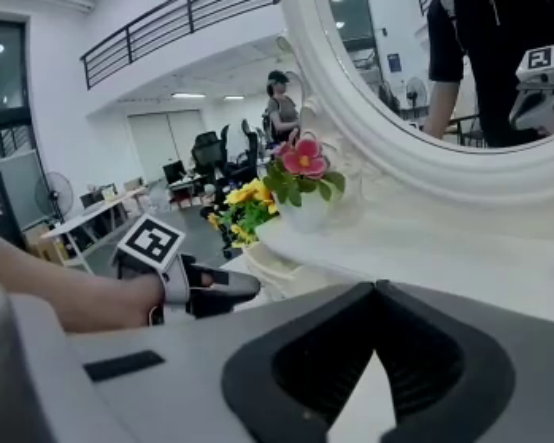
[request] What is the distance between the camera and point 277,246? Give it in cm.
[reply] 39 cm
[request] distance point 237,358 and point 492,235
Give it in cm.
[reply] 28 cm
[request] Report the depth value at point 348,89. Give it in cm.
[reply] 29 cm
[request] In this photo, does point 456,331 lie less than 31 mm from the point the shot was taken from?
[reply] No
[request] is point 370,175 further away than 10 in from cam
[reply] Yes
